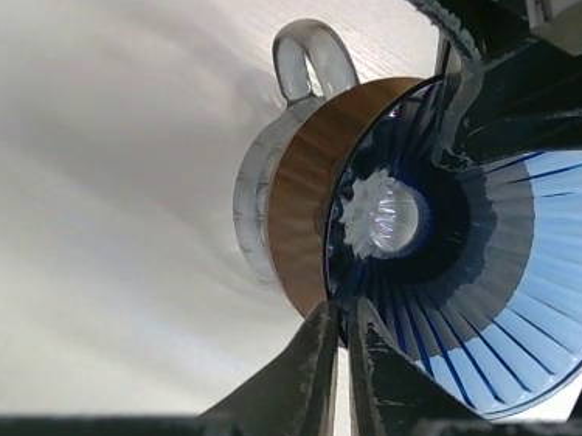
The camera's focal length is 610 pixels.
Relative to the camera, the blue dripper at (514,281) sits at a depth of 0.188 m.
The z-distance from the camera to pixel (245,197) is 0.296 m.
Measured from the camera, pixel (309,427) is 0.073 m away.
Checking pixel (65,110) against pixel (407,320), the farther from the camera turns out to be pixel (65,110).
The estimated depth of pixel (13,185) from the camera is 0.285 m.
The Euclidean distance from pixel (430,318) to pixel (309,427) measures 0.126 m.
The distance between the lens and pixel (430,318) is 0.192 m.
